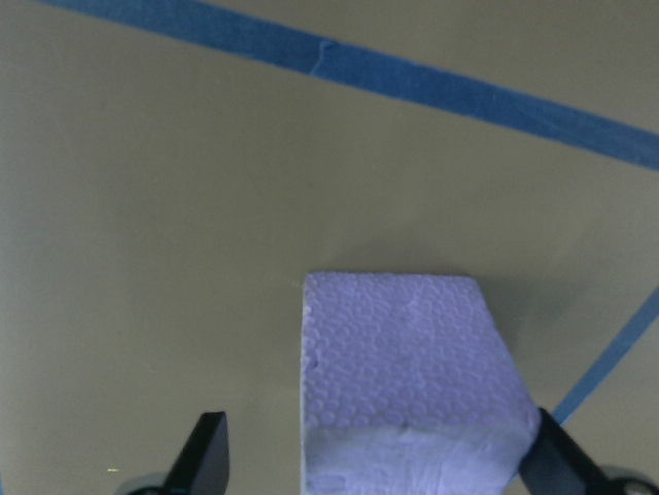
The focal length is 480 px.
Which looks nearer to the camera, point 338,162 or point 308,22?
point 308,22

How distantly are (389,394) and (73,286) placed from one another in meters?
0.111

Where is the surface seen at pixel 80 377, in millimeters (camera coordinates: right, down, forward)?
(-99, 52, 184)

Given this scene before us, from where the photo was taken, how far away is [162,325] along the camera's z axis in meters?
0.170

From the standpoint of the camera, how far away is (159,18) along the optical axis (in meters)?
0.115

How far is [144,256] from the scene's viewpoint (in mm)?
153

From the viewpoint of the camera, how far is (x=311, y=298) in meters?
0.149

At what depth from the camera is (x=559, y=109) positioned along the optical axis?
13.3 centimetres

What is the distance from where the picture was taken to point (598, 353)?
191 millimetres

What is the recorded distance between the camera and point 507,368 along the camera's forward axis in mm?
129

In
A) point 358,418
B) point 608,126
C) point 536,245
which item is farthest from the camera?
point 536,245

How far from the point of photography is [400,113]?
0.131 metres

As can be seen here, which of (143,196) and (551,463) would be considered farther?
(143,196)

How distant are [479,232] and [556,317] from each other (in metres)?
0.053

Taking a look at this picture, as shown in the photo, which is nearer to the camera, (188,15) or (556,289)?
(188,15)

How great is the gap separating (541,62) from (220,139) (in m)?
0.088

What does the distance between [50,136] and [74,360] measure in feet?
0.295

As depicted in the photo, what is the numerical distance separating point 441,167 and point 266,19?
6.3cm

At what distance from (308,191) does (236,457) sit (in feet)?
0.463

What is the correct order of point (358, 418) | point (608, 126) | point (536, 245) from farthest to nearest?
1. point (536, 245)
2. point (608, 126)
3. point (358, 418)

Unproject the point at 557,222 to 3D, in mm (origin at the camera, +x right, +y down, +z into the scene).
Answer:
(72, -7, 154)

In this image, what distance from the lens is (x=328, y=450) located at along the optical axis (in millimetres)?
115

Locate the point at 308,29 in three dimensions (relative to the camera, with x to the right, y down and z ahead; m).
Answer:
(-0.007, -0.053, 0.118)
